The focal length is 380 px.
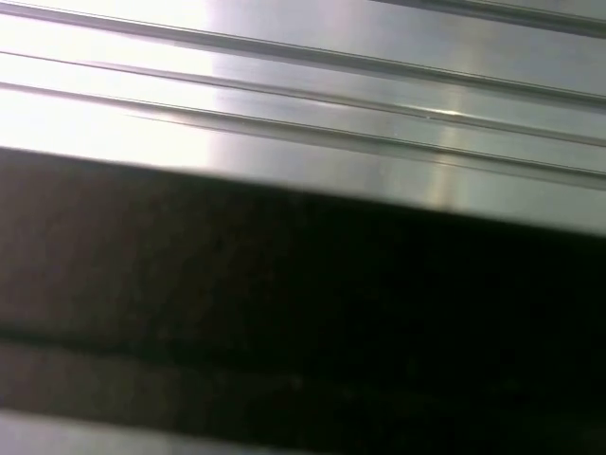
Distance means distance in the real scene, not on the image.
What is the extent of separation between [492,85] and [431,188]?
0.061m

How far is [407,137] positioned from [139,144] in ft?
0.444

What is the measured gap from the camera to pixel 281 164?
0.624 ft

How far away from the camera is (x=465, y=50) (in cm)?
19.0

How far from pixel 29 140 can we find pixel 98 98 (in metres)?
0.041

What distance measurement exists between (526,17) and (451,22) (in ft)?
0.132

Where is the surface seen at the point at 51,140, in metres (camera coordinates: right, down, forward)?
(-0.125, -0.046, 0.186)

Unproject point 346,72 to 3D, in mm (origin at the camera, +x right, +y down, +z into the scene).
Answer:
(22, -81, 189)

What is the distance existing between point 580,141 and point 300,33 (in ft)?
0.505

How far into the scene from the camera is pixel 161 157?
188 mm

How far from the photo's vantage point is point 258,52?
0.613 ft

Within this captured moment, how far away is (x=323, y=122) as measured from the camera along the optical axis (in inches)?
7.44

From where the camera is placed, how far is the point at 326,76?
189 millimetres

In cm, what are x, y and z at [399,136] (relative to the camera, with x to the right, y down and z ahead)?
(4.9, -4.9, 19.0)

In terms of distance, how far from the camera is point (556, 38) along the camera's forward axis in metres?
0.191

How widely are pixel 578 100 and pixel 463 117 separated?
5.9 cm

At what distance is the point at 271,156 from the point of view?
190 mm

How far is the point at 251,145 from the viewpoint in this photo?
191 mm
